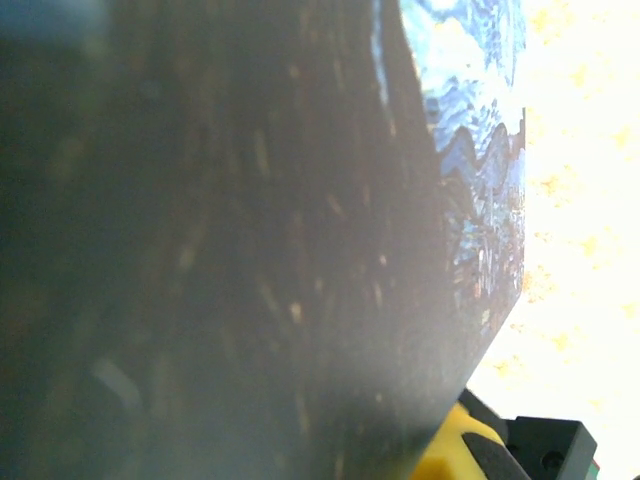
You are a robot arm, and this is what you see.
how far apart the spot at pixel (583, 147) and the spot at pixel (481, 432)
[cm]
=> 57.9cm
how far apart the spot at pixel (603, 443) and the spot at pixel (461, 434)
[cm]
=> 65.3cm
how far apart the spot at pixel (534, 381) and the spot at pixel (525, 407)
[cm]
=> 4.3cm
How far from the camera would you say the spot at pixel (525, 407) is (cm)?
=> 57.8cm
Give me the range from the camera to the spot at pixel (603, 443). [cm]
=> 53.7cm
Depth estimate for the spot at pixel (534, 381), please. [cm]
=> 56.9cm
